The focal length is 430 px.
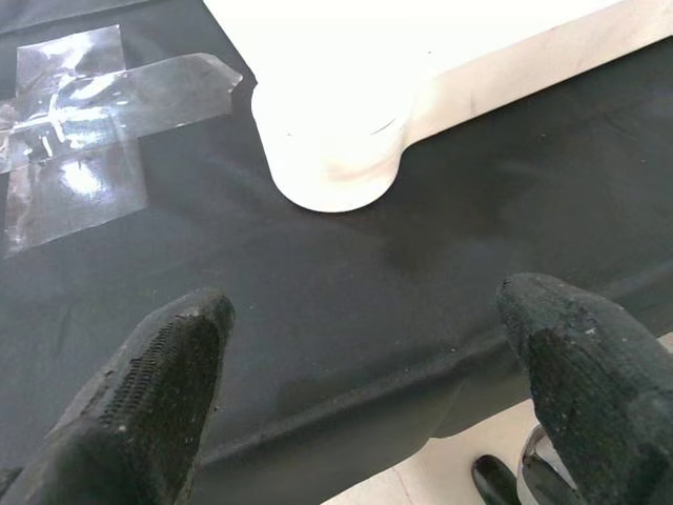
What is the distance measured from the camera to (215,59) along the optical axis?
28.2 centimetres

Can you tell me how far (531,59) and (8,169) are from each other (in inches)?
11.90

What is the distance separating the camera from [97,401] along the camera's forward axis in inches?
2.41

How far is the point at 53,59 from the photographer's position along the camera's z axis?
0.957 ft

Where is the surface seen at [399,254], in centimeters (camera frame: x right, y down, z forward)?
(3.1, -0.1, 21.2)

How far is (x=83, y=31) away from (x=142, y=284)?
0.724ft

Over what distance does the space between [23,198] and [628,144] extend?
0.343 meters

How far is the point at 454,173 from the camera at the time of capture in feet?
0.770

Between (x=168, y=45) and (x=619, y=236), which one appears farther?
(x=168, y=45)

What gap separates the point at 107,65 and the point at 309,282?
0.714ft

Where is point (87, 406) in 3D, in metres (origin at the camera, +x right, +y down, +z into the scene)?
(-0.035, 0.021, 0.060)

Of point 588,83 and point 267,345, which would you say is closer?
point 267,345

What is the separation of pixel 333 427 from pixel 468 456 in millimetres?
727

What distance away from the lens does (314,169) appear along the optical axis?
195mm

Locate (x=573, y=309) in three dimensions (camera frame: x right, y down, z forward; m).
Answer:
(0.043, 0.010, 0.075)

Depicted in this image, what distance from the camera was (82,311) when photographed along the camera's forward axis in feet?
0.648

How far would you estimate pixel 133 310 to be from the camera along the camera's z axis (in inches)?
7.75

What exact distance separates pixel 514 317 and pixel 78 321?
190 mm

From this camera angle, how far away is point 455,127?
0.820 ft

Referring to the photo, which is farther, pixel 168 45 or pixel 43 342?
pixel 168 45

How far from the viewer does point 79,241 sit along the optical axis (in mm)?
220
